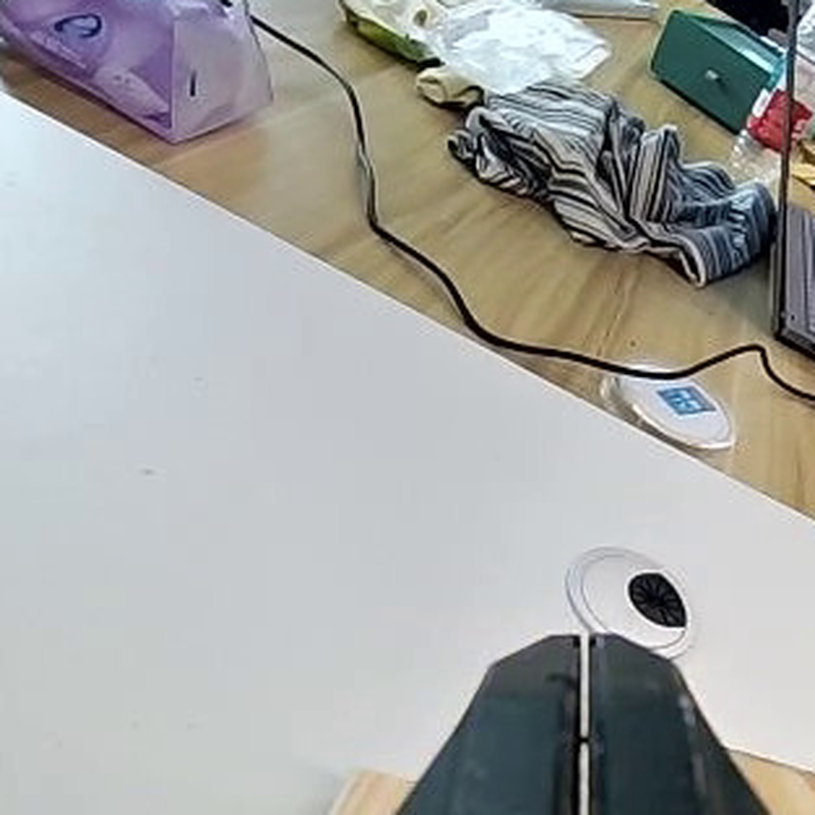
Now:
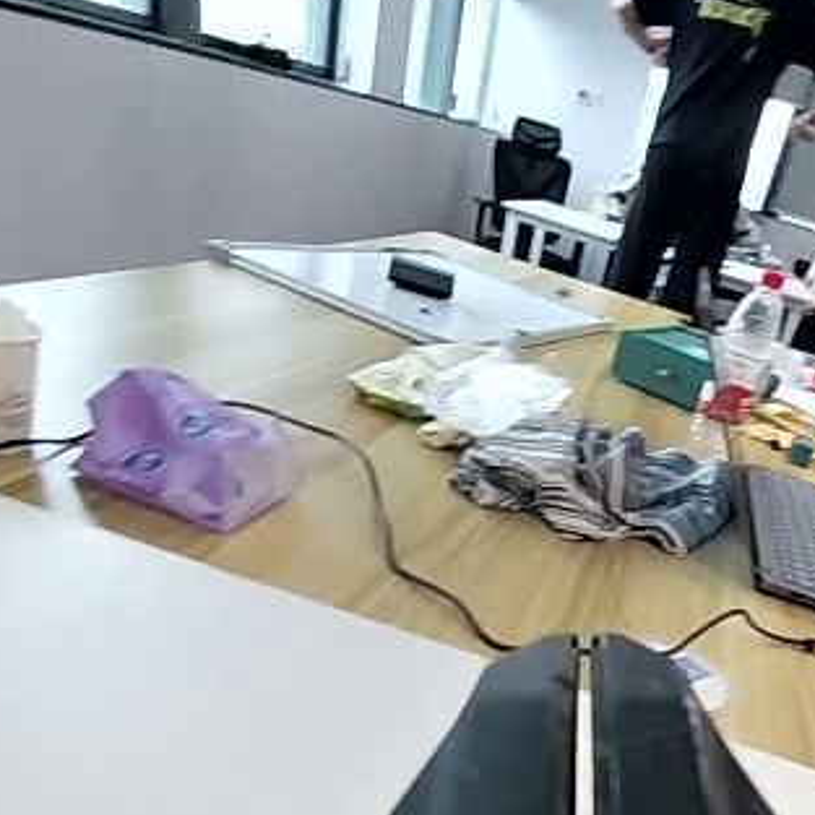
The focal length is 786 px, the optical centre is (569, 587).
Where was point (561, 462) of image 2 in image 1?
[584, 140]
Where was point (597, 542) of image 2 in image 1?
[610, 251]
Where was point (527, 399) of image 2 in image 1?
[553, 55]
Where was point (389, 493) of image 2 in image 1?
[375, 144]
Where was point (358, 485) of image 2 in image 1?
[339, 122]
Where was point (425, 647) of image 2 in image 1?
[410, 320]
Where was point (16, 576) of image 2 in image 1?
out of view
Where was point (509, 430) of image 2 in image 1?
[526, 92]
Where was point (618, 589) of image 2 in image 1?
[627, 306]
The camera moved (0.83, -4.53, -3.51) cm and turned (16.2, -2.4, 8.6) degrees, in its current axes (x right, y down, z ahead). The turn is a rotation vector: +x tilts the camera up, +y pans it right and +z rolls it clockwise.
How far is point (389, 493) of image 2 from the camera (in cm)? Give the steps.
In image 1: (375, 144)
Lens distortion: small
With the camera's turn undone = (375, 144) rotated by (-16.2, 2.4, -8.6) degrees = (386, 431)
Parallax in y = 431 − 493 = -62 px
Pixels from centre = 431 − 587 = -156 px
Depth = (focal length × move down − pixels from centre × move ahead) / parallax = (786 × (-4.53) − (-156) × (-3.51)) / (-62) = (-3560.58 − 547.56) / (-62) = -4108.14 / (-62) = 66.3 cm
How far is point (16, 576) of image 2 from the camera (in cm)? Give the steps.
In image 1: out of view, so can't triangulate
Depth by eye ≈ 43.1 cm
